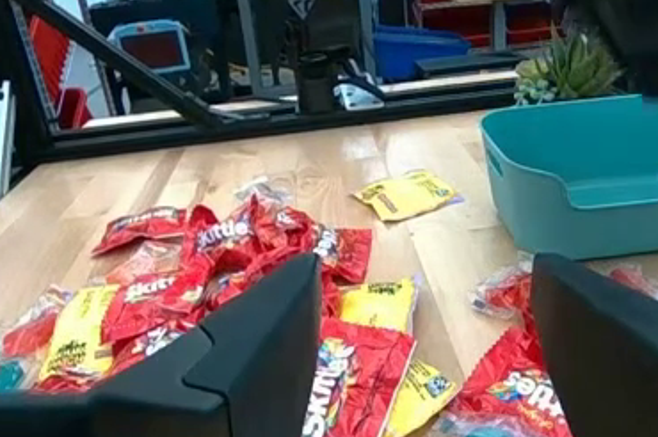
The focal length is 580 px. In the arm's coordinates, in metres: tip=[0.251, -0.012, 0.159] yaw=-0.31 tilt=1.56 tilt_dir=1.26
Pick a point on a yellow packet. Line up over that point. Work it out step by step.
Yellow packet: pixel (413, 194)
Where the gripper would land: below the image
Offset right in the image ≈ 0.009 m
Offset up in the image ≈ 0.395 m
Image right, in the arm's axes = (cos(yaw), sin(yaw)) = (cos(-0.31), sin(-0.31)) = (0.952, -0.305)
Image up, in the arm's axes = (-sin(yaw), cos(yaw)) = (0.305, 0.952)
Move = offset right × image right + offset up × image up = 0.009 × (0.952, -0.305) + 0.395 × (0.305, 0.952) = (0.129, 0.373) m
New position = tip + move = (0.251, -0.012) + (0.129, 0.373) = (0.380, 0.361) m
Distance to move = √(0.129² + 0.373²) = 0.395 m
Already lined up (within 0.02 m)? 0.395 ≥ 0.02, so no
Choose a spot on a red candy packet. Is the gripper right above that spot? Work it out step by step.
Red candy packet: pixel (365, 354)
Where the gripper would land: below the image
Offset right in the image ≈ -0.030 m
Offset up in the image ≈ 0.155 m
Image right, in the arm's axes = (cos(yaw), sin(yaw)) = (cos(-0.31), sin(-0.31)) = (0.952, -0.305)
Image up, in the arm's axes = (-sin(yaw), cos(yaw)) = (0.305, 0.952)
Move = offset right × image right + offset up × image up = -0.030 × (0.952, -0.305) + 0.155 × (0.305, 0.952) = (0.019, 0.157) m
New position = tip + move = (0.251, -0.012) + (0.019, 0.157) = (0.270, 0.145) m
Distance to move = √(0.019² + 0.157²) = 0.158 m
Lined up (within 0.02 m)? 0.158 ≥ 0.02, so no
